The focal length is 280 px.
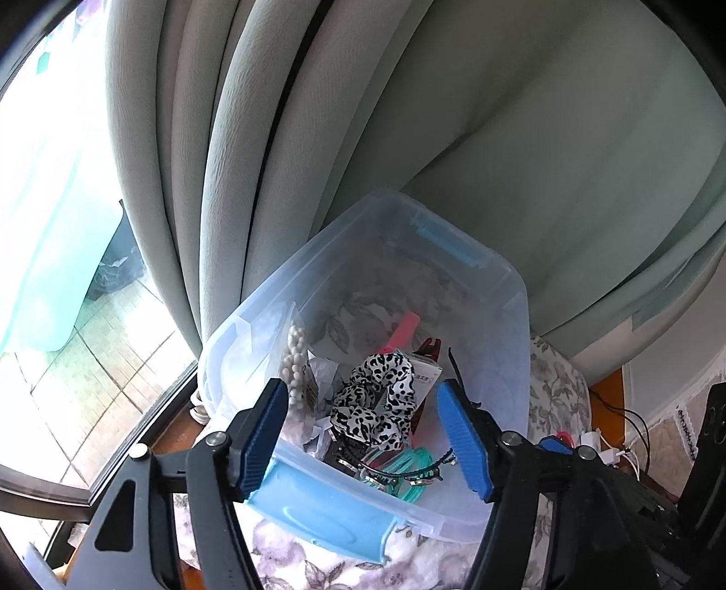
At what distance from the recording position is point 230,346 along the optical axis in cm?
14.1

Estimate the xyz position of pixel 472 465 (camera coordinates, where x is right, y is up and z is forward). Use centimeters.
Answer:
(3.4, -5.2, 6.9)

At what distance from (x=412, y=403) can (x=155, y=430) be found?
2.430 feet

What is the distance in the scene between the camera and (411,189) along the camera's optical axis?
42.2cm

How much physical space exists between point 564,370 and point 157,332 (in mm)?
1154

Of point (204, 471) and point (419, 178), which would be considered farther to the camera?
point (419, 178)

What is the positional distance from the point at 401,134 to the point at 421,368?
11.40 inches

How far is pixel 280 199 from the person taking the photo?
0.558ft

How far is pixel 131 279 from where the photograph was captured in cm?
79.6

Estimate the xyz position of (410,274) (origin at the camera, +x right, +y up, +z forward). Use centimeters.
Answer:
(8.4, 3.7, 49.2)

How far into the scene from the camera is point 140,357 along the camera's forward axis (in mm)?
655

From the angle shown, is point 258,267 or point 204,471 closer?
point 204,471

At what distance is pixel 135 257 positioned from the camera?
843mm

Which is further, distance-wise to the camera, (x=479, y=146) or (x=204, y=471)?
(x=479, y=146)

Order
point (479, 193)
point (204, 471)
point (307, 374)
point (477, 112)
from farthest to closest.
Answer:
point (479, 193), point (477, 112), point (307, 374), point (204, 471)

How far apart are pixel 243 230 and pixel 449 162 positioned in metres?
0.32

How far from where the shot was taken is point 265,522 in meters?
0.18

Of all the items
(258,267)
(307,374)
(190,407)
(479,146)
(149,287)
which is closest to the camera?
(307,374)

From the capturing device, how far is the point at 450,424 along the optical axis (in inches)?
3.72

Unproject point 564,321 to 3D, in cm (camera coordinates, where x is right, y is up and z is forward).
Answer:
(39.5, -4.5, 44.3)

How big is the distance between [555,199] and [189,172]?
44.2 centimetres

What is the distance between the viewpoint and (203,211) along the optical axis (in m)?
0.15

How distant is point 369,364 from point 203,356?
0.14 m
